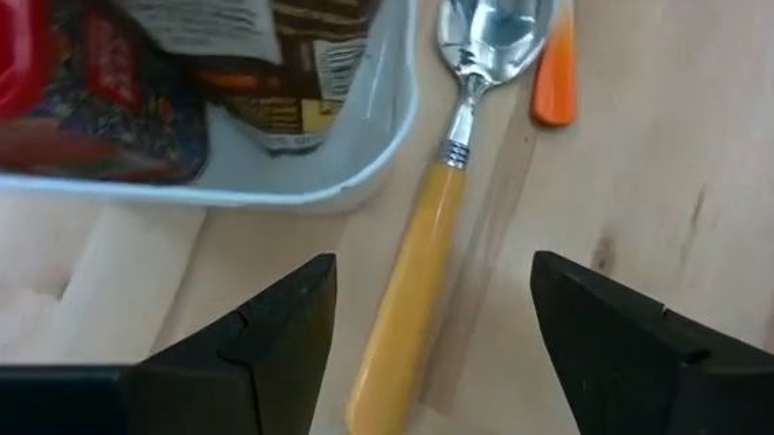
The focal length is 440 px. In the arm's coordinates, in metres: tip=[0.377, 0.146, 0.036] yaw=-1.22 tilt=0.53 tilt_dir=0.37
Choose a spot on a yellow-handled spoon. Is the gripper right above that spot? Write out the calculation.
Yellow-handled spoon: at (413, 285)
Going straight down, the gripper lands at: (426, 271)
Offset right in the image: about -0.004 m
Offset up in the image: about -0.004 m
Image right, in the arm's axes = (cos(yaw), sin(yaw)) = (cos(-1.22), sin(-1.22)) = (0.344, -0.939)
Image up, in the arm's axes = (-sin(yaw), cos(yaw)) = (0.939, 0.344)
Move = offset right * image right + offset up * image up = -0.004 * (0.344, -0.939) + (-0.004) * (0.939, 0.344) = (-0.005, 0.002) m
Target = tip + move = (0.377, 0.146) + (-0.005, 0.002) = (0.372, 0.148) m
Distance to move = sqrt((-0.005)^2 + 0.002^2) = 0.005 m
Lined up (within 0.02 m)? 0.005 < 0.02, so yes
